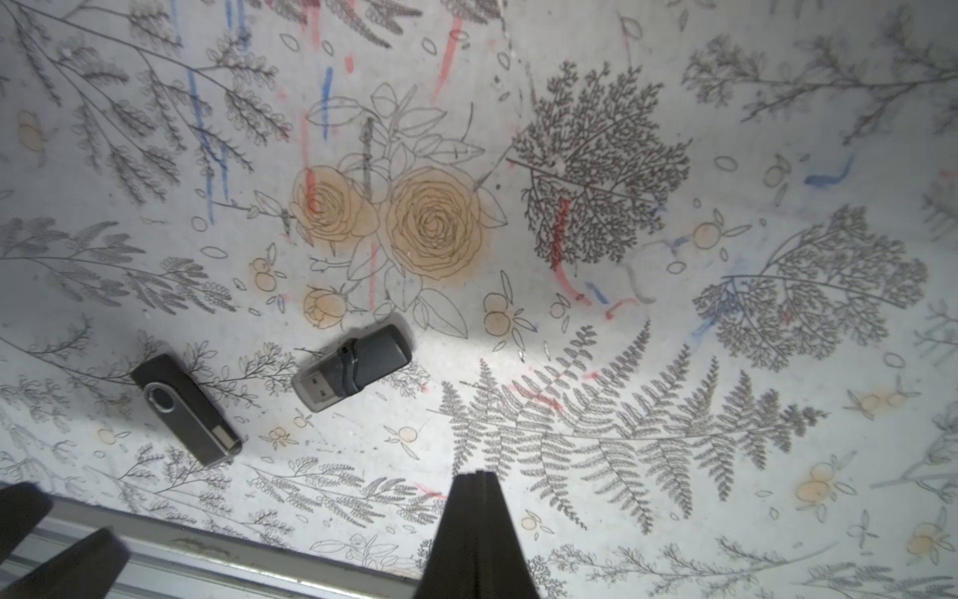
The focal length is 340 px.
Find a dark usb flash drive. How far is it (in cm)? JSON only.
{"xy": [377, 354], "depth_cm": 13.7}
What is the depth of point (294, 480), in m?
0.171
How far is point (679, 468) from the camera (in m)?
0.150
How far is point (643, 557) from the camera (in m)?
0.166
